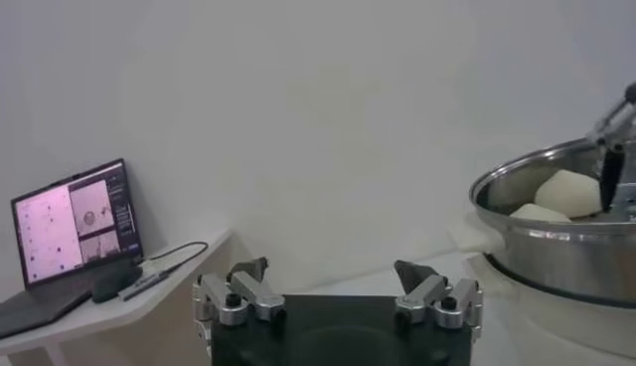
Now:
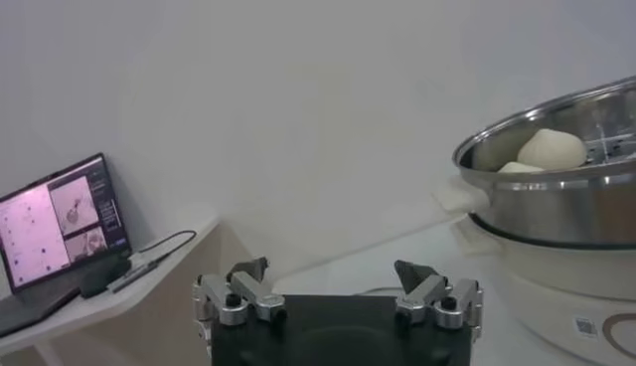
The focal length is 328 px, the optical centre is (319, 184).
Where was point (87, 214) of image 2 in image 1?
[104, 217]
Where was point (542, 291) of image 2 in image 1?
[554, 339]
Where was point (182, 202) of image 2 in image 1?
[196, 212]
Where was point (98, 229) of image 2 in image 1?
[113, 232]
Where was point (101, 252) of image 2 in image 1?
[114, 255]
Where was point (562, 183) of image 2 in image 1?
[581, 236]
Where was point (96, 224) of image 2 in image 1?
[112, 227]
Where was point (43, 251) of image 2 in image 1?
[58, 249]
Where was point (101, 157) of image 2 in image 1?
[122, 163]
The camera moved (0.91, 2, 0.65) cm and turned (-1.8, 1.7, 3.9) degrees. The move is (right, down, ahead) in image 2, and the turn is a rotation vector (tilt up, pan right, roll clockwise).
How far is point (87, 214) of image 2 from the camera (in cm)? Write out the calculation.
Same point in image 1: (104, 217)
Lens distortion: small
With the camera's turn undone = (104, 217) rotated by (1.8, -1.7, -3.9) degrees = (93, 222)
Disparity in y = 222 − 214 = 8 px, too small to triangulate
Depth by eye ≈ 77.5 cm
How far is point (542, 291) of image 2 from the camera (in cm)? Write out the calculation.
Same point in image 1: (554, 339)
Lens distortion: small
With the camera's turn undone = (554, 339) rotated by (1.8, -1.7, -3.9) degrees = (546, 308)
Disparity in y = 308 − 291 = 17 px
Pixels from centre = 308 − 184 = 124 px
Depth = (focal length × move down − pixels from centre × move ahead) / disparity = (328 × 2 − 124 × 0.65) / 17 = (656 − 80.6) / 17 = 575.4 / 17 = 33.8 cm
